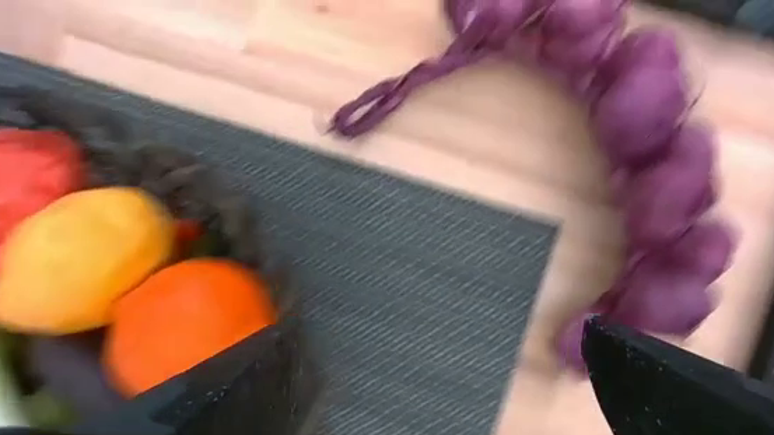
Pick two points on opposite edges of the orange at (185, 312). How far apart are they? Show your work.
Real span ≈ 7.5 cm
Edges: (104, 356), (255, 276)
Span in the image = √((255 - 104)² + (356 - 276)²) = 171 px
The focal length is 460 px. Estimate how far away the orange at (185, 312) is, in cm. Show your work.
Distance = focal length × real span / span in the image = 460 × 7.5 / 171 = 20.2 cm
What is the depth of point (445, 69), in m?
0.306
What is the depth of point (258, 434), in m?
0.081
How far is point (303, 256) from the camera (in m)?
0.317
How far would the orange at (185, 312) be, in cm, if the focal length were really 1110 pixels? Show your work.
Distance = focal length × real span / span in the image = 1110 × 7.5 / 171 = 48.7 cm
